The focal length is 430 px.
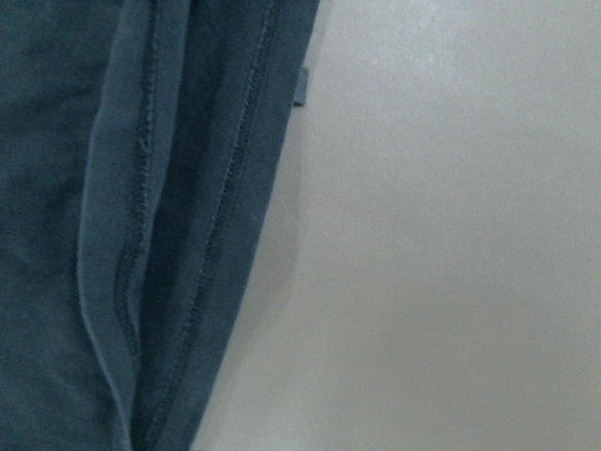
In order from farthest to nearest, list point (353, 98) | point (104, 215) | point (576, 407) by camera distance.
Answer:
point (576, 407)
point (353, 98)
point (104, 215)

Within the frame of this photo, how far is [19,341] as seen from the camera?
173 mm

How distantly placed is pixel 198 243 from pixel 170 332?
0.04 m

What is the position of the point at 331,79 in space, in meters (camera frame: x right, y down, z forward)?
(0.013, -0.064, 0.193)

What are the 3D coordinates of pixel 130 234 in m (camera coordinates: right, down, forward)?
(-0.067, 0.004, 0.170)

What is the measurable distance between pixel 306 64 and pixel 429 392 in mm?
161

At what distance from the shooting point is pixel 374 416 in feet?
0.66

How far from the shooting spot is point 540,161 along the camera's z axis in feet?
0.68

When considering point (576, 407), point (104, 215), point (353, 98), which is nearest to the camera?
point (104, 215)

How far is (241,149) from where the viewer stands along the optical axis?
179mm

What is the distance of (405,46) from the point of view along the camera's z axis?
0.20m

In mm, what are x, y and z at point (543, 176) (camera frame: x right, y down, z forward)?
(116, -23, 208)

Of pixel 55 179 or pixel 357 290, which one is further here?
pixel 357 290

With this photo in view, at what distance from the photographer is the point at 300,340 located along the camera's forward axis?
19.5 cm

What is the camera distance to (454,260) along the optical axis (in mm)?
204

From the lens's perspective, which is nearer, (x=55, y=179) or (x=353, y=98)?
(x=55, y=179)

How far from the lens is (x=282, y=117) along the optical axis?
183 mm

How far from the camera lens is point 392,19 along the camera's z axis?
19.6cm

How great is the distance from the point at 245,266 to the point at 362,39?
0.370 ft

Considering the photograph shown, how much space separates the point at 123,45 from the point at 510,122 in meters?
0.17

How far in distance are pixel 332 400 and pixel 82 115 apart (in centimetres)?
16.3

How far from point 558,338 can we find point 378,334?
0.299 feet

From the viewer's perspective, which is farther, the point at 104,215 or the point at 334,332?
the point at 334,332
